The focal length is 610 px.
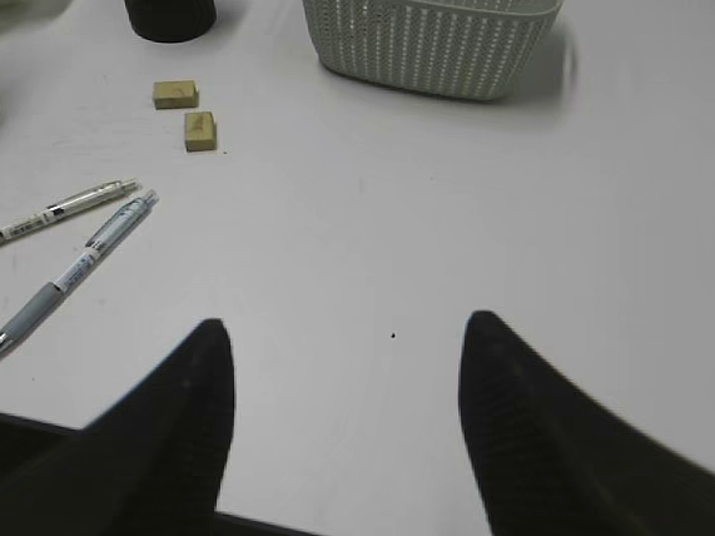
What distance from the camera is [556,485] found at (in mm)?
77

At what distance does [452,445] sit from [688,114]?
349 millimetres

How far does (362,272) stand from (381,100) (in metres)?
0.173

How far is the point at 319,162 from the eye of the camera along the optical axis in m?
0.459

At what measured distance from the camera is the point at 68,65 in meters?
0.511

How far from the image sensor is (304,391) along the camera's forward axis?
35.6 centimetres

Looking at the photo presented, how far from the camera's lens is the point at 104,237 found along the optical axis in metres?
0.405

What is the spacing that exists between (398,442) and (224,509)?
3.77 inches

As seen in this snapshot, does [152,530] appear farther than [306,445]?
No

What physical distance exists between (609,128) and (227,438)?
1.504 ft

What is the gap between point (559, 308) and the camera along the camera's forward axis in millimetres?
391

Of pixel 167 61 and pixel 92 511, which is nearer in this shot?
pixel 92 511

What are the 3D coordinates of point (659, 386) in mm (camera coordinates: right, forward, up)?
(175, 364, -68)

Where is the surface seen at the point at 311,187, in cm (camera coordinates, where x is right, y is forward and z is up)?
(-3.4, 44.4, 5.9)

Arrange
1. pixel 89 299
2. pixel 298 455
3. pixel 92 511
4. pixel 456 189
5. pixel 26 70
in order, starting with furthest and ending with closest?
pixel 26 70
pixel 456 189
pixel 89 299
pixel 298 455
pixel 92 511

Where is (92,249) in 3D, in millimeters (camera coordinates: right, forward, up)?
(-171, 397, 12)

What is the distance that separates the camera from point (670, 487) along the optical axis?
0.068 m

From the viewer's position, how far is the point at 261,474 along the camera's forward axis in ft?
1.083

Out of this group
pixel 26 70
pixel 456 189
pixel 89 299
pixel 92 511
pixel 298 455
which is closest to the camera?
pixel 92 511

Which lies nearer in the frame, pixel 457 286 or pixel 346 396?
pixel 346 396

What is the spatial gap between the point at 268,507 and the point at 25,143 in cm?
32.6

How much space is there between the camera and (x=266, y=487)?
0.327 m

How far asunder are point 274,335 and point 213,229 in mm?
93
